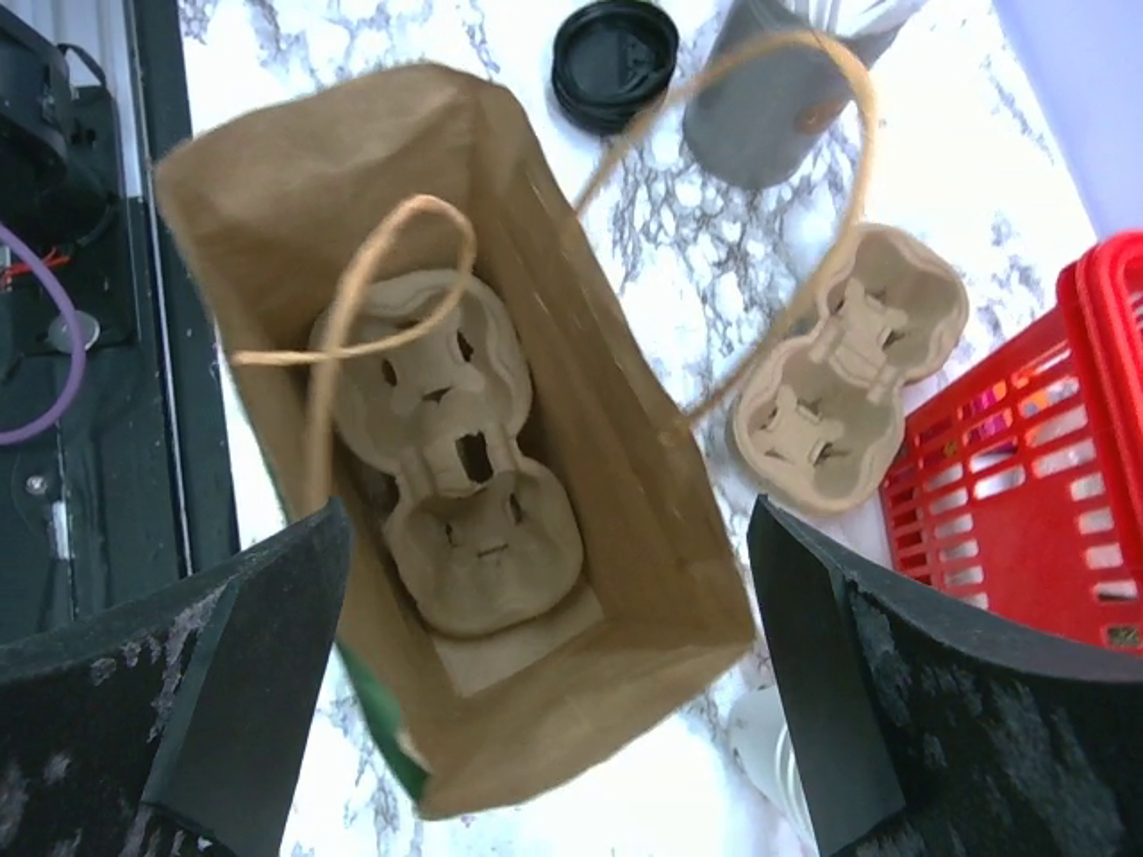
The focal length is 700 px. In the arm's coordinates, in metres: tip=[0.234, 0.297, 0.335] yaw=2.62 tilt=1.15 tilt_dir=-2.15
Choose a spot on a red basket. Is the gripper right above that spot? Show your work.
Red basket: pixel (1013, 482)
Going straight down, the gripper lands at: (498, 595)
Error right in the picture ≈ 0.258 m
Error up in the picture ≈ 0.049 m
Picture right, in the arm's axes = (cos(yaw), sin(yaw)) = (cos(2.62), sin(2.62)) = (-0.867, 0.498)
Picture up, in the arm's axes = (-sin(yaw), cos(yaw)) = (-0.498, -0.867)
Move = error right × picture right + error up × picture up = 0.258 × (-0.867, 0.498) + 0.049 × (-0.498, -0.867) = (-0.248, 0.086) m
New position = tip + move = (0.234, 0.297) + (-0.248, 0.086) = (-0.014, 0.383) m
Length of the move = √((-0.248)² + 0.086²) = 0.262 m
Lined up (within 0.02 m)? 0.262 ≥ 0.02, so no
